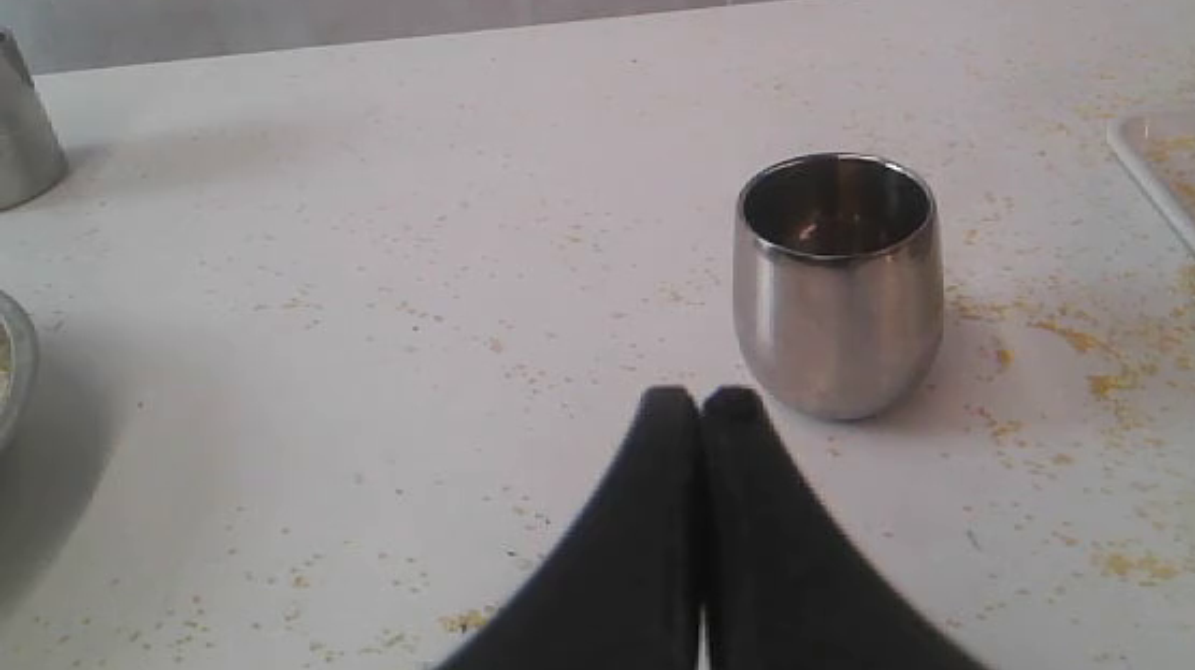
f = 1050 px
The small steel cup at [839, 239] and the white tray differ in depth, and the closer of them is the small steel cup.
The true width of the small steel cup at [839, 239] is 2.7 inches.
